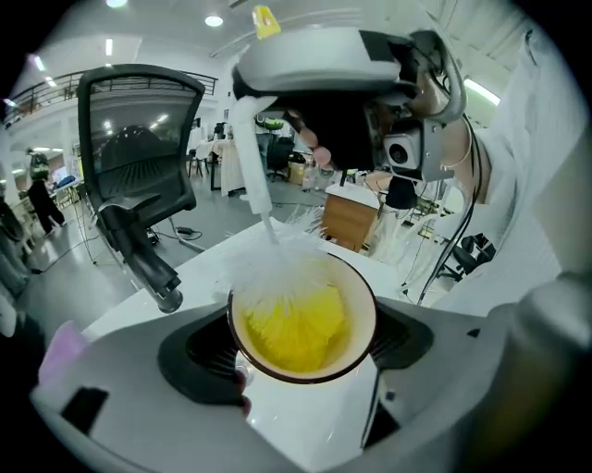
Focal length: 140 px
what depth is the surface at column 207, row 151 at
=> Approx. 1.43 m.
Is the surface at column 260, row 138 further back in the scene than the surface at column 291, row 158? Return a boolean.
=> False
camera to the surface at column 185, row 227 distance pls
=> Approx. 1.00 m.
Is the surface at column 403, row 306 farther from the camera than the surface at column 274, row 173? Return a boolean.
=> False
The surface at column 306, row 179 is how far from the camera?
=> Approx. 2.88 m.
